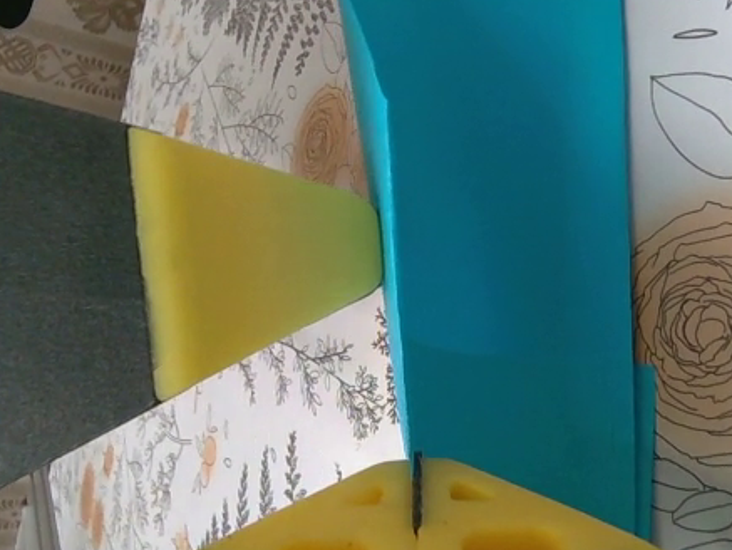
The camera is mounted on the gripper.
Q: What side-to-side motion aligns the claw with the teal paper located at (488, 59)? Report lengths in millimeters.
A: 15 millimetres to the right to line up with the teal paper located at (488, 59).
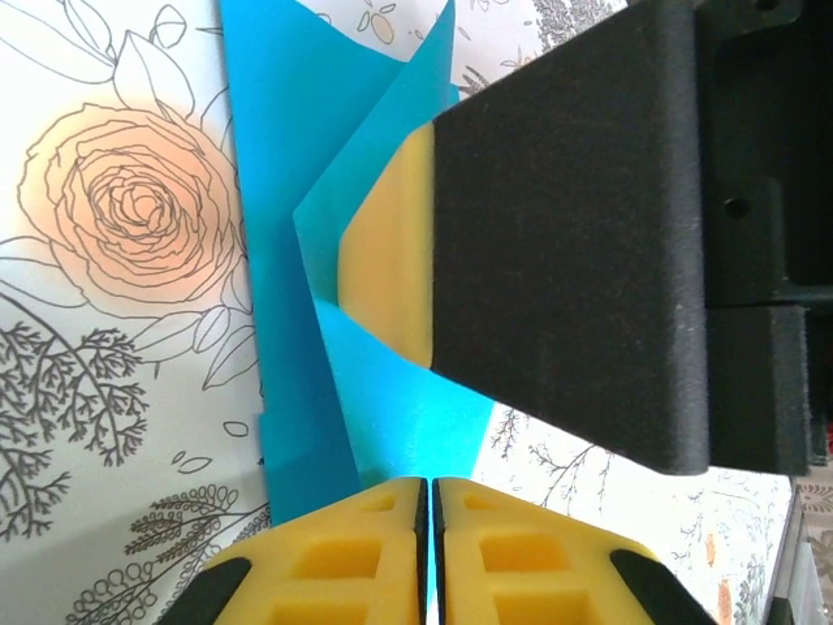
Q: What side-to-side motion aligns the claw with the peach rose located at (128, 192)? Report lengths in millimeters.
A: 57 millimetres to the left to line up with the peach rose located at (128, 192).
